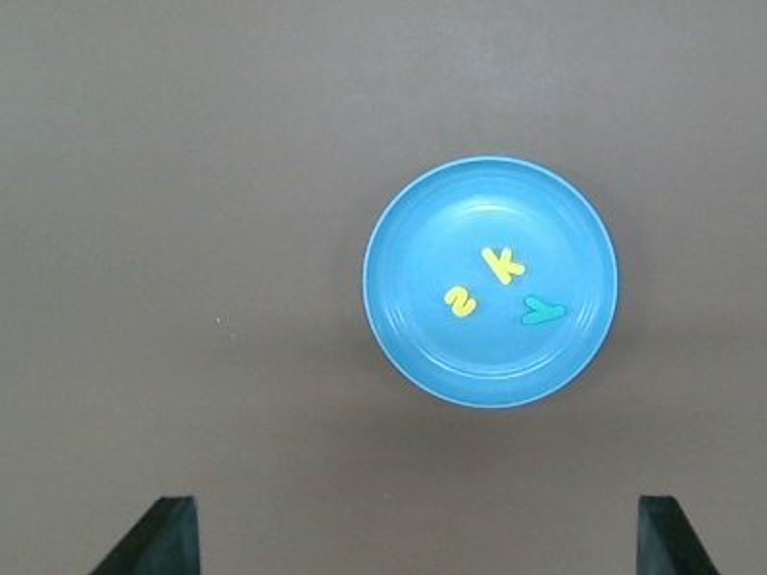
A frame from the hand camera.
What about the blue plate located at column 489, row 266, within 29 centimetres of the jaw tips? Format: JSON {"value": false}
